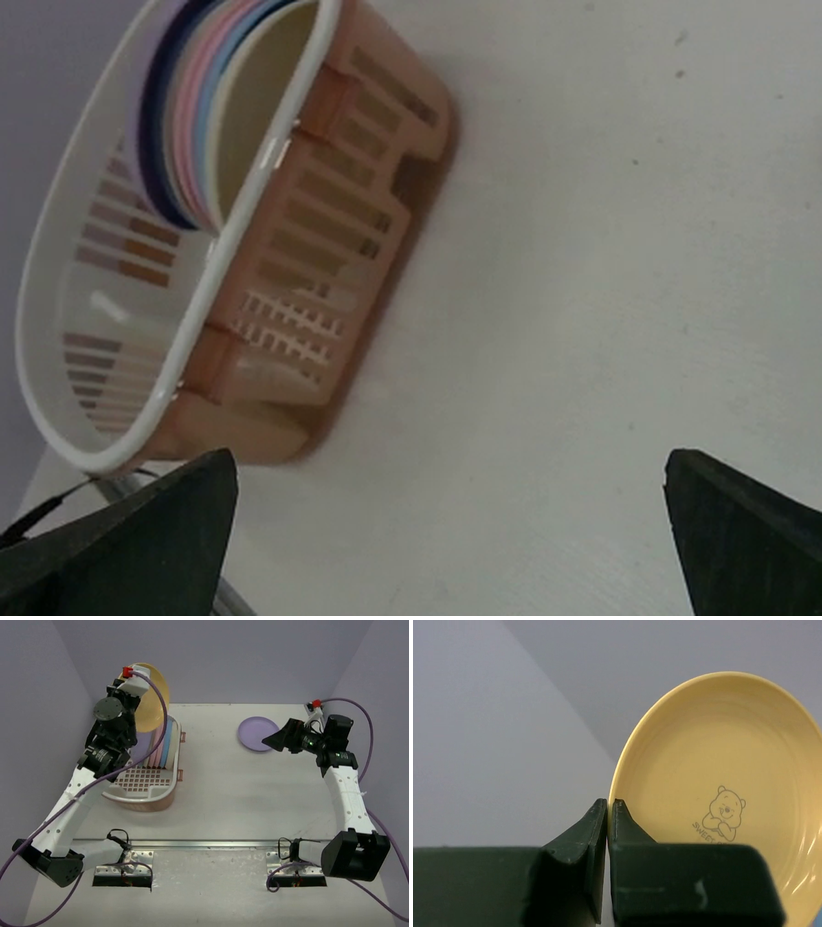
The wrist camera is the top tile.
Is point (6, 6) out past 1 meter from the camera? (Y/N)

N

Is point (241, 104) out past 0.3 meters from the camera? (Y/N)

Y

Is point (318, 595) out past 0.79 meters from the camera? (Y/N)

N

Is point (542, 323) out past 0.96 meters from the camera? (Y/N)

N

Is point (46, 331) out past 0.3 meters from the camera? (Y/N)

Y

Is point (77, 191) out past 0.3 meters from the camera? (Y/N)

Y

